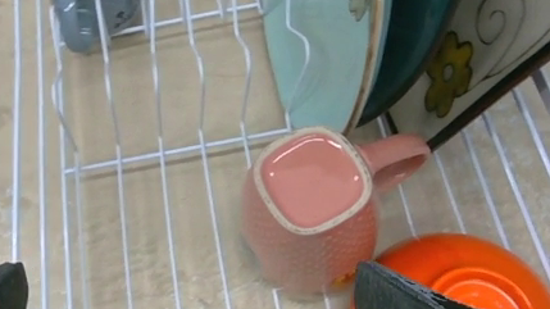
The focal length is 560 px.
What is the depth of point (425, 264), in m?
0.287
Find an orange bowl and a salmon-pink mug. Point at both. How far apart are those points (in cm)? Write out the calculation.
Orange bowl: pixel (455, 263), depth: about 28.2 cm
Salmon-pink mug: pixel (316, 180), depth: about 25.9 cm
Gap in the image plane: about 8.9 cm
Depth gap = 28.2 - 25.9 = 2.3 cm
Total distance = sqrt(gap in the image plane^2 + depth gap^2) = sqrt(8.9^2 + 2.3^2) = 9.2 cm
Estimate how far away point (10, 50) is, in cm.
48.1
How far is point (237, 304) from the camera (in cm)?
36.4
